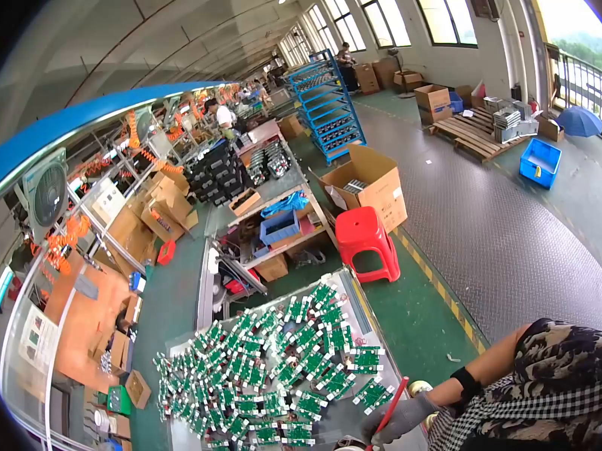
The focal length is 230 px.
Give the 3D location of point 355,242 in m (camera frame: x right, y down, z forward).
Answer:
(0.334, 0.102, 1.392)

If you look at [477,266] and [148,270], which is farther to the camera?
[148,270]

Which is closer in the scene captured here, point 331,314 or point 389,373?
point 389,373

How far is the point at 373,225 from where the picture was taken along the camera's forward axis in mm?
1372

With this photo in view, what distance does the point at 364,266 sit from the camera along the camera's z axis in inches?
67.77

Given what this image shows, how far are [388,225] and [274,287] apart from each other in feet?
3.77

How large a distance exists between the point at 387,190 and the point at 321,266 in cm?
84.0

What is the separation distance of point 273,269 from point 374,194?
1039mm

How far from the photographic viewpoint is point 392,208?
1.73 metres

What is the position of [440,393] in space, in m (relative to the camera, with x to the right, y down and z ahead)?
(0.207, 0.254, 0.232)

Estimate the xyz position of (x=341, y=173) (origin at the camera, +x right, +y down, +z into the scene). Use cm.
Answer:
(40.2, -52.2, 224.1)

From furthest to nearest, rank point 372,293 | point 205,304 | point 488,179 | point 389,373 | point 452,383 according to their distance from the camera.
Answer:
point 488,179, point 372,293, point 205,304, point 389,373, point 452,383

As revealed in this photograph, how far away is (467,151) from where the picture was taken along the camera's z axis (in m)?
2.16

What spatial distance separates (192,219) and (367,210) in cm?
148.8

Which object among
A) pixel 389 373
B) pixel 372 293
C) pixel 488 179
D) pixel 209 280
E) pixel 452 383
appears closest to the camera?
pixel 452 383

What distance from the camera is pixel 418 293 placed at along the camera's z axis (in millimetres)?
1372

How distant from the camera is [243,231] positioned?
211.5 cm

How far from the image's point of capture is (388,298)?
1.48 m

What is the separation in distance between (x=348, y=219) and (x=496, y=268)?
1.17 m

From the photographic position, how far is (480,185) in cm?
174.0

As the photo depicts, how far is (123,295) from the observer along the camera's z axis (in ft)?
4.86

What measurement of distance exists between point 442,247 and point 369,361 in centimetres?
131.9

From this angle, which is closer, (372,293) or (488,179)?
(372,293)
